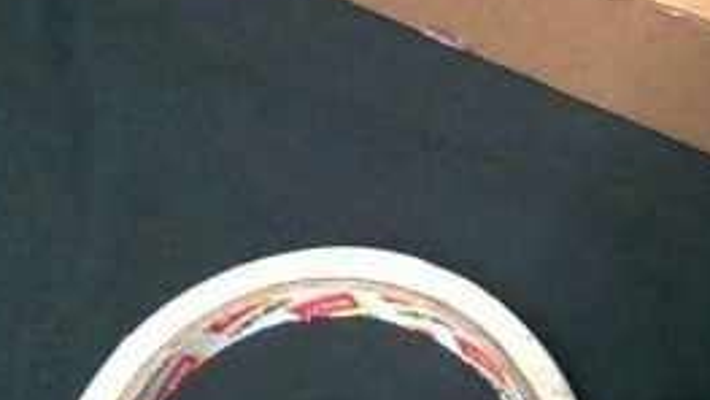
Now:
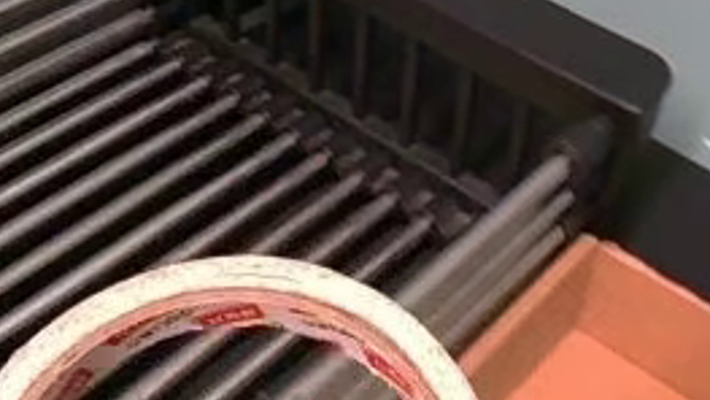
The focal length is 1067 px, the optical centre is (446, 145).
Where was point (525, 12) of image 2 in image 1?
out of view
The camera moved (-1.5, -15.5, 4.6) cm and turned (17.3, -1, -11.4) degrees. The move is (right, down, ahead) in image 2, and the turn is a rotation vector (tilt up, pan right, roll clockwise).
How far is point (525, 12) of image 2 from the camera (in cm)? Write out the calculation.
Match in image 1: out of view, so can't triangulate
Estimated depth ≈ 34.1 cm
